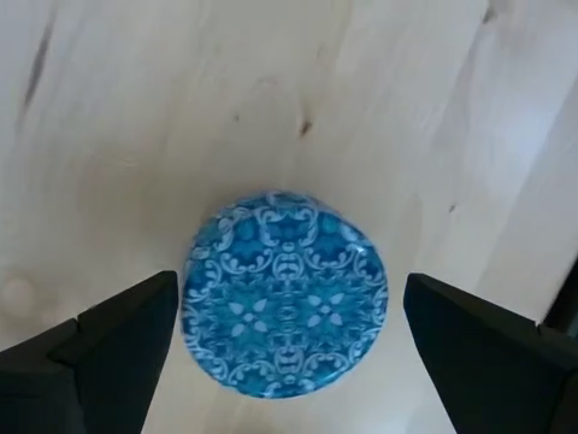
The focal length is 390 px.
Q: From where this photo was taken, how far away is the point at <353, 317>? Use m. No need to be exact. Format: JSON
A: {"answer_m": 0.12}
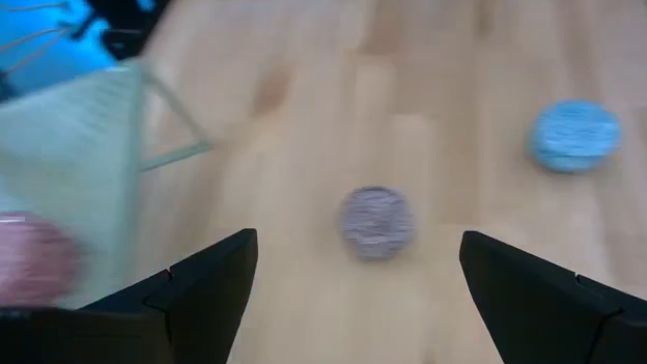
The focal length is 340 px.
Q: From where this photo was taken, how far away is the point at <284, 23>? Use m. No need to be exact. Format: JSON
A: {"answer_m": 0.54}
